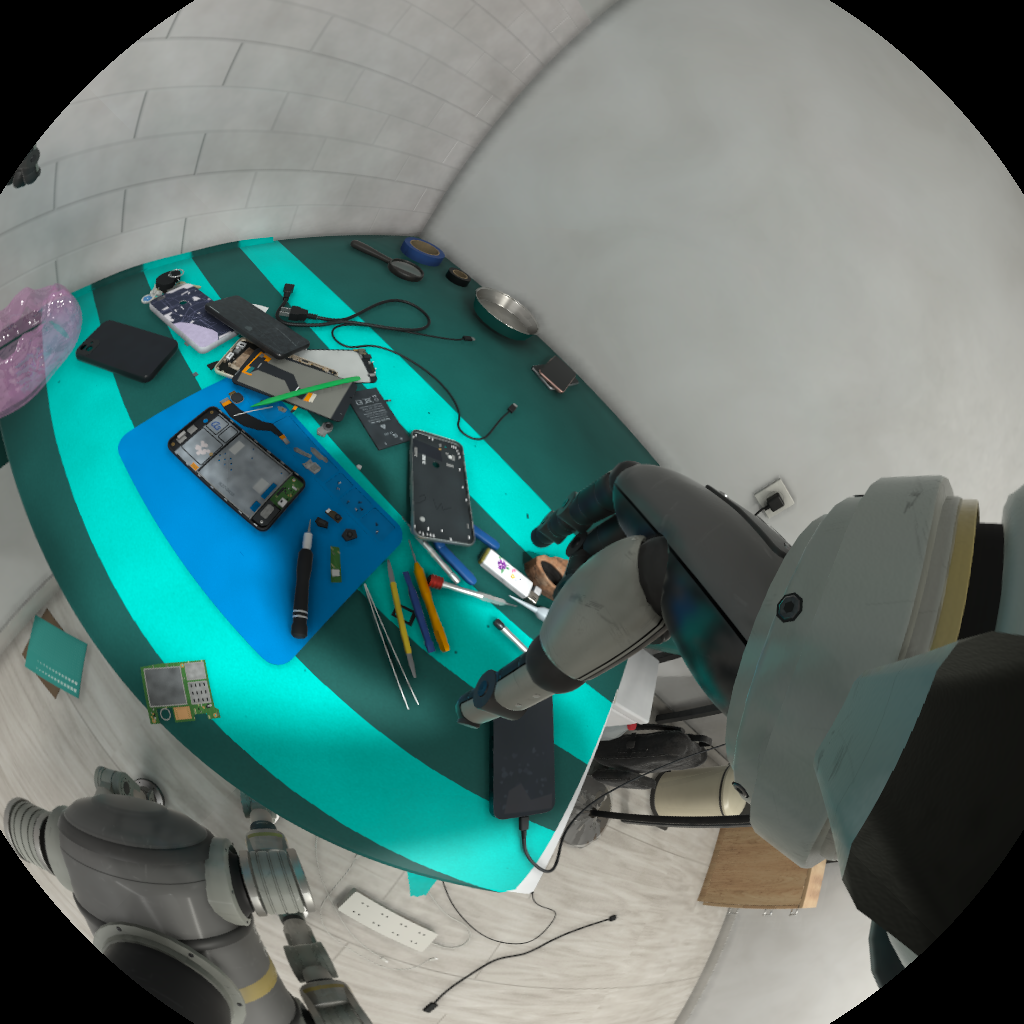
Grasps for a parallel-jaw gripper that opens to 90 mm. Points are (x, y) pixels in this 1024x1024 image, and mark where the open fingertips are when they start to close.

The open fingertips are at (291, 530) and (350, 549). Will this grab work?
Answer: No

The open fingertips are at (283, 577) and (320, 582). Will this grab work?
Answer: Yes

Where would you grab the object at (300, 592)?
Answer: [[283, 580], [319, 586]]

